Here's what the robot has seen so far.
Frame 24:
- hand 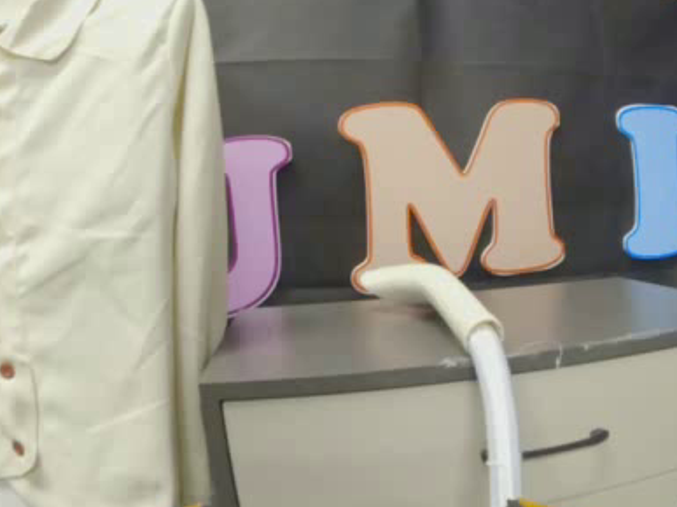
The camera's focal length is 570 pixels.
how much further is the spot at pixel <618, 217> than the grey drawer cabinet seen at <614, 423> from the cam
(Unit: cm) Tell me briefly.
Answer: Around 45.6 centimetres deeper.
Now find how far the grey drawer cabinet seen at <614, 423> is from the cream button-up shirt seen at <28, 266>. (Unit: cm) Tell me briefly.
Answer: Roughly 52.1 centimetres.
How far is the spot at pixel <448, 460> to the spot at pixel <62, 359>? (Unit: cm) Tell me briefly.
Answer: Straight line: 32.6 centimetres.
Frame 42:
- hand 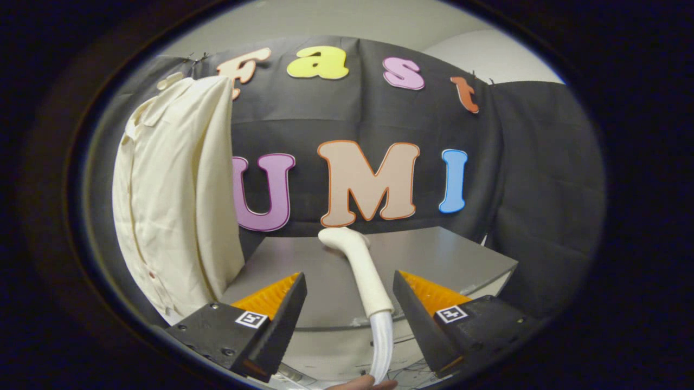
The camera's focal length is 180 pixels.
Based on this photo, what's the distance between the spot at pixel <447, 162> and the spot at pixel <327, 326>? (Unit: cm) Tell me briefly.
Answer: Straight line: 72.5 centimetres.
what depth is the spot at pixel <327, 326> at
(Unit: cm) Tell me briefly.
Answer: Approximately 15.9 centimetres.
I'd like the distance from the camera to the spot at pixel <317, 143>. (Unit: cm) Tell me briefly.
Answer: Somewhere near 52.2 centimetres.
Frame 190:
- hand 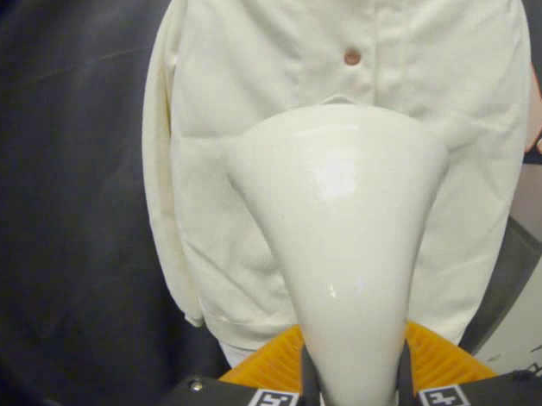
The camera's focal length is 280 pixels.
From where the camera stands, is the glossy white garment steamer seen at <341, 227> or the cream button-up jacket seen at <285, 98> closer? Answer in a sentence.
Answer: That's the glossy white garment steamer.
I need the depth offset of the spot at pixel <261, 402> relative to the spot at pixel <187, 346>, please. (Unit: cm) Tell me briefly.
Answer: -48.3 centimetres, approximately.
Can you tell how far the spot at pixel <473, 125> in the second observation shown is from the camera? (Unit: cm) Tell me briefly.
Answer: 62.5 centimetres, roughly.
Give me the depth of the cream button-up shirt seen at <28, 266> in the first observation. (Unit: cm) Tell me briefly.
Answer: 42.7 centimetres.
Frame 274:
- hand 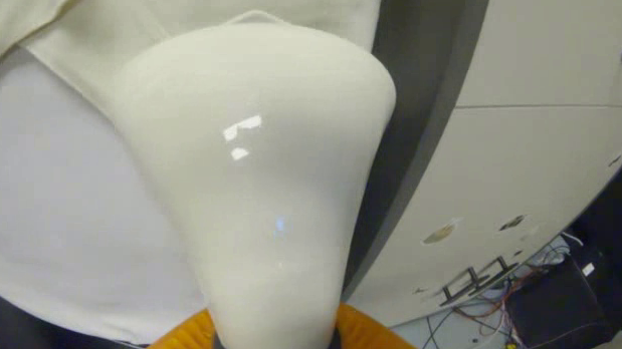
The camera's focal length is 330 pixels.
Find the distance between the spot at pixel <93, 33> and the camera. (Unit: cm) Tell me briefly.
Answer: Looks like 9.8 centimetres.
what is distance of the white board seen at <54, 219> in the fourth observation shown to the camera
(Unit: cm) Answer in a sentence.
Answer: It's 16.1 centimetres away.
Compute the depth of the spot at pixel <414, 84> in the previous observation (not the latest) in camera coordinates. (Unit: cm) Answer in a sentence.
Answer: The camera is 20.4 centimetres from the spot at pixel <414, 84> in the previous observation (not the latest).
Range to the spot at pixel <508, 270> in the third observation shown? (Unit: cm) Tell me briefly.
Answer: 24.0 centimetres.
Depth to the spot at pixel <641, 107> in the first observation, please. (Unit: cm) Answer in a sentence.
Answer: It's roughly 87.3 centimetres from the lens.
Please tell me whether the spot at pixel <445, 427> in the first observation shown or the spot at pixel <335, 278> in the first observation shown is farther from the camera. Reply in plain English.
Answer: The spot at pixel <335, 278> in the first observation shown, I'd say.
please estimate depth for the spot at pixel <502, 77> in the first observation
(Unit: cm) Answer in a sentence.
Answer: It's roughly 84.8 centimetres from the lens.
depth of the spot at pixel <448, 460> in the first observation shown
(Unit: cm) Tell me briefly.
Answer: 42.1 centimetres, roughly.
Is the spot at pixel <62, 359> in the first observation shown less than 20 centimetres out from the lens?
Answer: No.
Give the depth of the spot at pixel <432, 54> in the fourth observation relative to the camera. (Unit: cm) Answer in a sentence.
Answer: Its depth is about 14.4 centimetres.
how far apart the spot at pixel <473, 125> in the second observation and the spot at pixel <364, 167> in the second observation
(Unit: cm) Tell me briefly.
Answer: 61.9 centimetres or so.
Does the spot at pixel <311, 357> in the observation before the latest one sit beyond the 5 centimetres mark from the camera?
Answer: Yes.
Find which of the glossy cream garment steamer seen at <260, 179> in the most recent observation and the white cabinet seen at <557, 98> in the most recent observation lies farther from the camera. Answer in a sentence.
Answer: The white cabinet is farther.
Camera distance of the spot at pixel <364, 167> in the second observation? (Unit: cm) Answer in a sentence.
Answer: It's about 56.5 centimetres away.
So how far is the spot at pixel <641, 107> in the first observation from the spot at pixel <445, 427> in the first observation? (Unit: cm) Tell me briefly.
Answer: About 77.9 centimetres, straight-line.
